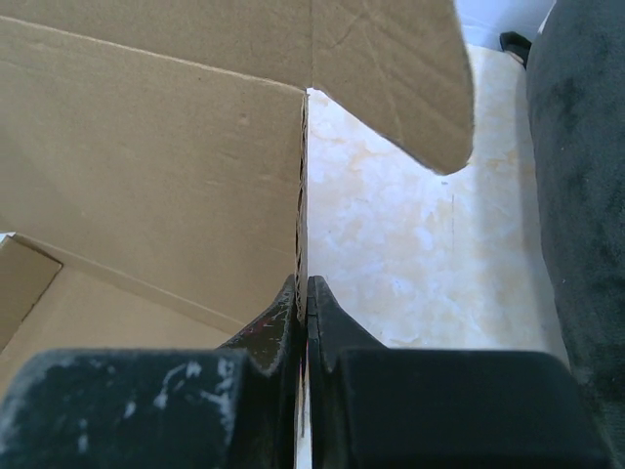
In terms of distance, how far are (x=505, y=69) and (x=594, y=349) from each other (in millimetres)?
370

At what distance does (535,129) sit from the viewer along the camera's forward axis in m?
0.36

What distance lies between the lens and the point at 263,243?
7.88 inches

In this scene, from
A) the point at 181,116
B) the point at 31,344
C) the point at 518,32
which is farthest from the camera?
the point at 518,32

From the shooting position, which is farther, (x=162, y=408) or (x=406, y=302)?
(x=406, y=302)

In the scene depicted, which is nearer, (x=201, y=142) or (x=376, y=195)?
(x=201, y=142)

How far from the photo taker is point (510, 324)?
35.0 centimetres

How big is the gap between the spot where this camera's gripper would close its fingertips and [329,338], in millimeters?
63

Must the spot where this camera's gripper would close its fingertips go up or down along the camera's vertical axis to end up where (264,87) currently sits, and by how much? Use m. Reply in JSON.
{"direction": "up", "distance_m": 0.069}

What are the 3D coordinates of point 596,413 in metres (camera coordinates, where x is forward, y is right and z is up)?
(0.247, 0.185, -0.115)

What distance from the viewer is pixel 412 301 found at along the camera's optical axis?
0.36m

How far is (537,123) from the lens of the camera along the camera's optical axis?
0.35 metres

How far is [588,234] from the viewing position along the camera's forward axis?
0.25 meters

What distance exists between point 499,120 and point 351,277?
0.867 feet

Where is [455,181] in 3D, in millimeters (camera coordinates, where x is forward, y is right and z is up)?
(409, 153, 60)

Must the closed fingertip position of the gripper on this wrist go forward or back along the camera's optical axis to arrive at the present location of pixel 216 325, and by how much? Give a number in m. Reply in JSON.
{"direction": "forward", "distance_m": 0.180}

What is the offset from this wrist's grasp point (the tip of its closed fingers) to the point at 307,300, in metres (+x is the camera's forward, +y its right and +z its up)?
(-0.032, 0.002, 0.001)

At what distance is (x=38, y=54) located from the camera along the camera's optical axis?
152 mm

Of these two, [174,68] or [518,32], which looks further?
[518,32]

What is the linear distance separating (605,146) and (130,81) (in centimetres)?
28.5

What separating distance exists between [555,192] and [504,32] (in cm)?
31.0

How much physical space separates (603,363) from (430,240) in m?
0.17

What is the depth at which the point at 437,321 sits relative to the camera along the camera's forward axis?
34.9 cm

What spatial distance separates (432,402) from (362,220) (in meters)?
0.36

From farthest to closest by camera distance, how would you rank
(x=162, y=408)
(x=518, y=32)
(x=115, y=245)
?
(x=518, y=32)
(x=115, y=245)
(x=162, y=408)

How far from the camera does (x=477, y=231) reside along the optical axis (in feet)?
1.27

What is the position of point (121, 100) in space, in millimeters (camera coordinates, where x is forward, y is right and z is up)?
(155, -78, 56)
